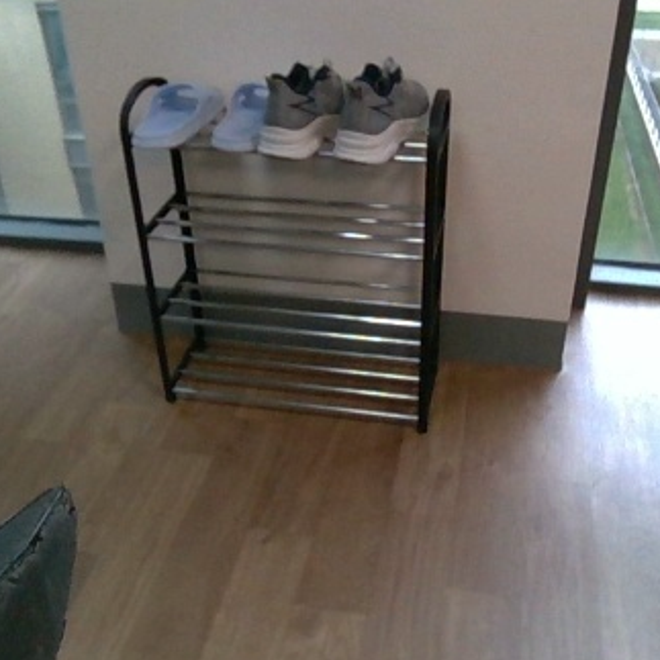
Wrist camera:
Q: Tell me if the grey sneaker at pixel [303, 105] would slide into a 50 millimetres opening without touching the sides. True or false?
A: False
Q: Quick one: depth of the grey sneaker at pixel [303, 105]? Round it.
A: About 1.11 metres
